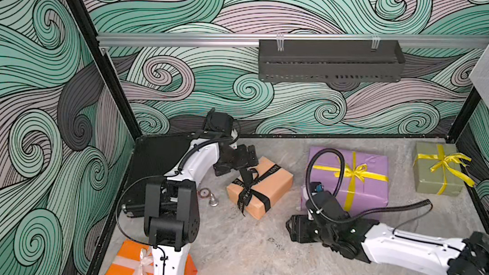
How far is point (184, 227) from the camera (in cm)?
63.3
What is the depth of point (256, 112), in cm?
119.6
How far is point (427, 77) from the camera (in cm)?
109.3
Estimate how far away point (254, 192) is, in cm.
98.9
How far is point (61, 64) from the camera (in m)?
0.855
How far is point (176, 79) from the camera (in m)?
1.095
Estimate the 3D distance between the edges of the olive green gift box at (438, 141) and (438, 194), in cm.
19.0
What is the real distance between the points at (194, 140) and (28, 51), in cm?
41.2
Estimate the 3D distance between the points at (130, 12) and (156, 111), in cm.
36.6
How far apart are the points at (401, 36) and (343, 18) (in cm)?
18.5
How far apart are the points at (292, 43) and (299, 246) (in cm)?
59.2
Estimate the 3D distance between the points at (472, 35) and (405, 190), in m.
0.504
